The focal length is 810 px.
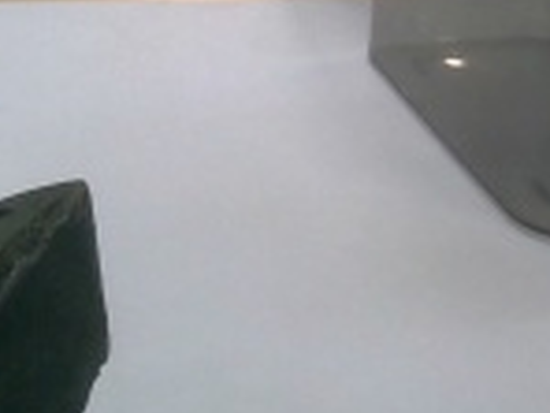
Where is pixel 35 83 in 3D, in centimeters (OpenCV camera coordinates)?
(-9.1, -4.8, 32.6)

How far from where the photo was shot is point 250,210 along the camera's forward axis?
0.258 metres

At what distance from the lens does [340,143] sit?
296 mm

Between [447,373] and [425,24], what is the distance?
14.6 cm

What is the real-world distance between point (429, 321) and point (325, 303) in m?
0.029

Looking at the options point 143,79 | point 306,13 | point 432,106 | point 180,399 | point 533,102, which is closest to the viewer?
point 180,399

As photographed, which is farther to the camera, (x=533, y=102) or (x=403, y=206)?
(x=403, y=206)

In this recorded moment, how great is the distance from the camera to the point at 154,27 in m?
0.378

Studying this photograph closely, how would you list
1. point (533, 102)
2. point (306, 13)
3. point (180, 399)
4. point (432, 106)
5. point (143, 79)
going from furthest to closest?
point (306, 13)
point (143, 79)
point (432, 106)
point (533, 102)
point (180, 399)

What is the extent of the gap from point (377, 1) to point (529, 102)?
0.395ft

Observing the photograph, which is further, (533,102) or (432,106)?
(432,106)

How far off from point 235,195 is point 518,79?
0.097 meters

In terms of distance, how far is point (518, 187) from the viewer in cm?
24.9

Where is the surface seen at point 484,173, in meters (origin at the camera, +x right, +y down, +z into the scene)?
(0.072, -0.011, 0.268)

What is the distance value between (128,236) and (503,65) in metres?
0.126

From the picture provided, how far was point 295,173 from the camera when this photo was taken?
277 millimetres

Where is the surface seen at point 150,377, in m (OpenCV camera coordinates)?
(-0.028, 0.040, 0.199)

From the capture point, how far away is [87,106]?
313 millimetres

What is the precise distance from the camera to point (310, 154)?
0.288 meters

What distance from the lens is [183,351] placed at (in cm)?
20.6

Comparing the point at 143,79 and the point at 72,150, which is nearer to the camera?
the point at 72,150

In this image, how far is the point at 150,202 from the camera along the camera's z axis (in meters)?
0.261
